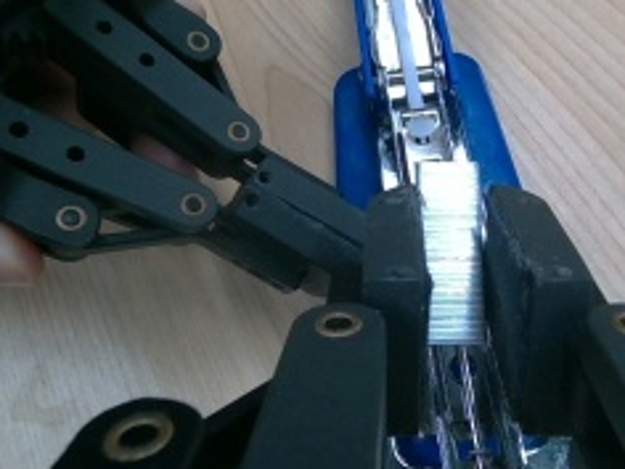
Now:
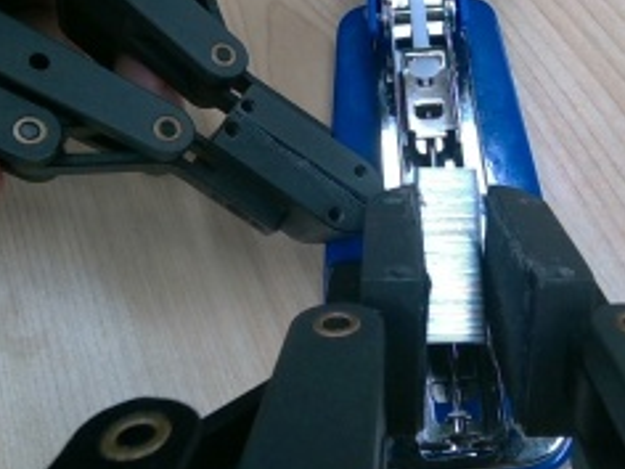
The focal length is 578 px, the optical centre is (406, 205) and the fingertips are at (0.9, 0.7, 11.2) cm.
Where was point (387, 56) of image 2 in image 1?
[384, 116]
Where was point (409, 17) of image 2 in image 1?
[402, 79]
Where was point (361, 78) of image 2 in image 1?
[361, 136]
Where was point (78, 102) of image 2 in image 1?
[111, 187]
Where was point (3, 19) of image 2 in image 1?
[42, 119]
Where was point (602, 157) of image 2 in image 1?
[590, 195]
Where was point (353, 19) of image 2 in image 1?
[348, 81]
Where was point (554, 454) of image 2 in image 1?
out of view
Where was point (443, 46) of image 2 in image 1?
[436, 104]
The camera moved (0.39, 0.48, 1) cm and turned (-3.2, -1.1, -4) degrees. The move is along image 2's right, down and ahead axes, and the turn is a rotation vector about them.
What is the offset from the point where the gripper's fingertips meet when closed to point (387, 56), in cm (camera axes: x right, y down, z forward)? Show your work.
Match in image 1: (384, 116)
Lens distortion: small
With the camera's turn undone = (384, 116) rotated by (3.2, 1.1, 4) degrees = (402, 82)
Parallax in y = 82 − 56 = 26 px
Pixels from centre = 82 − 205 = -123 px
Depth = (focal length × move down − pixels from centre × move ahead) / parallax = (578 × 0.48 − (-123) × 1) / 26 = (277.44 − (-123)) / 26 = 400.44 / 26 = 15.4 cm
Right of the camera = (x − centre x) × depth / focal length = (387 − 406) × 15.4 / 578 = -0.5 cm
Down from the camera = (y − centre y) × depth / focal length = (56 − 205) × 15.4 / 578 = -4.0 cm
From the fingertips = (right, down, depth) − fingertips = (-0.5, -4.0, 15.4) − (0.9, 0.7, 11.2) = (-1.4, -4.7, 4.2) cm
If I closed now, would that point be between the fingertips? no
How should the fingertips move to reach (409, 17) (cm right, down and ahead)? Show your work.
Match in image 1: (402, 79)
Lens distortion: small
With the camera's turn undone = (402, 79) rotated by (3.2, 1.1, 4) degrees = (423, 45)
Parallax in y = 45 − 17 = 28 px
Pixels from centre = 45 − 205 = -160 px
Depth = (focal length × move down − pixels from centre × move ahead) / parallax = (578 × 0.48 − (-160) × 1) / 28 = (277.44 − (-160)) / 28 = 437.44 / 28 = 15.6 cm
Right of the camera = (x − centre x) × depth / focal length = (409 − 406) × 15.6 / 578 = 0.1 cm
Down from the camera = (y − centre y) × depth / focal length = (17 − 205) × 15.6 / 578 = -5.1 cm
From the fingertips = (right, down, depth) − fingertips = (0.1, -5.1, 15.6) − (0.9, 0.7, 11.2) = (-0.8, -5.8, 4.4) cm
If I closed now, would that point be between the fingertips? no
